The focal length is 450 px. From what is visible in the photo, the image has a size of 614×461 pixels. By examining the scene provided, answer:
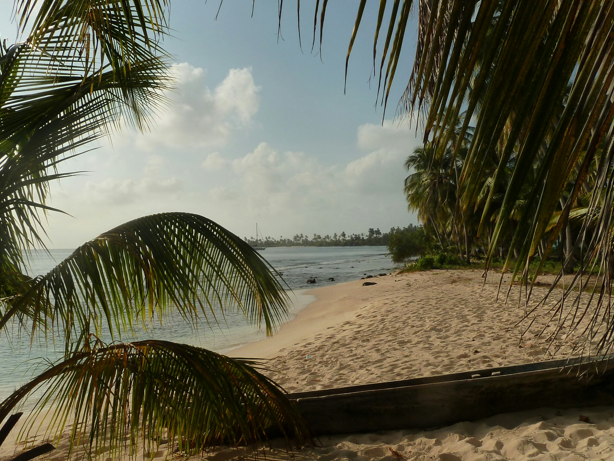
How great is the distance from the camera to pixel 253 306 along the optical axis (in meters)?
2.96

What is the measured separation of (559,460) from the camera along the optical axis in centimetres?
309

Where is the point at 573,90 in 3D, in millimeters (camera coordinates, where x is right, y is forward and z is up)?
(493, 857, 257)

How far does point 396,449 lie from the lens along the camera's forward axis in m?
3.59

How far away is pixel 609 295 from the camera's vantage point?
130cm

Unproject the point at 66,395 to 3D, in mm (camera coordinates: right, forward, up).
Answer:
(-1387, 2504, -950)

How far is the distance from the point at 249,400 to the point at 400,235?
4193 cm

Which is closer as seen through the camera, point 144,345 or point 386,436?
point 144,345

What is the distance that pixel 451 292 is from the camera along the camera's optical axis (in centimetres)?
1484

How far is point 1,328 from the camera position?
2683mm

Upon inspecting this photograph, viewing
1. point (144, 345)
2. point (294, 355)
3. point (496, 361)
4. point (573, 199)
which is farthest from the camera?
point (294, 355)

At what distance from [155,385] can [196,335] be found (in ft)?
18.1

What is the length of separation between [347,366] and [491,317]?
406 cm

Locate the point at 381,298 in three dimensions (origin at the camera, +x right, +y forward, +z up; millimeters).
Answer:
(2693, 16171, -2481)

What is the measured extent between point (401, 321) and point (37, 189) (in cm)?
852

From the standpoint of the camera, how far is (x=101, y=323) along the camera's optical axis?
2.69 m

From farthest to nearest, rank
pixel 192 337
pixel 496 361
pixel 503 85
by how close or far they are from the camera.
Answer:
pixel 192 337 → pixel 496 361 → pixel 503 85

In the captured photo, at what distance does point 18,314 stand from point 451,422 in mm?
3514

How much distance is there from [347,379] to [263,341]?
6.31 metres

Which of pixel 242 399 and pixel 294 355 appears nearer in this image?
pixel 242 399

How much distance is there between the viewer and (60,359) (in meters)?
2.98

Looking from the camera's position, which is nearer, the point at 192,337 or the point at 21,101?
the point at 21,101

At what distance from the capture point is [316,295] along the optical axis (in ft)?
76.6
